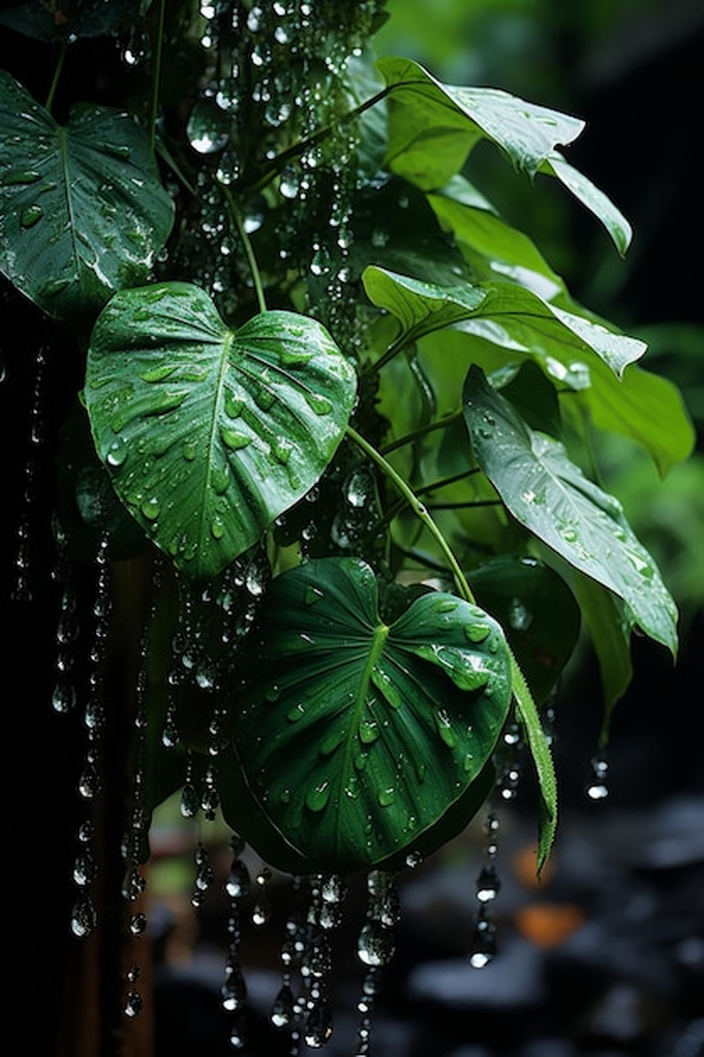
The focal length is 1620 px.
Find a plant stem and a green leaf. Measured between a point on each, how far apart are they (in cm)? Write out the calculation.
Plant stem: at (416, 510), depth ≈ 71.2 cm
Green leaf: at (365, 711), depth ≈ 66.0 cm
Difference in the image plane ≈ 8.6 cm
Depth difference = 71.2 - 66.0 = 5.2 cm
Distance = sqrt(difference in the image plane^2 + depth difference^2) = sqrt(8.6^2 + 5.2^2) = 10.0 cm
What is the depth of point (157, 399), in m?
0.644
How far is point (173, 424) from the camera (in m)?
0.640
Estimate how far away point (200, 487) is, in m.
0.621
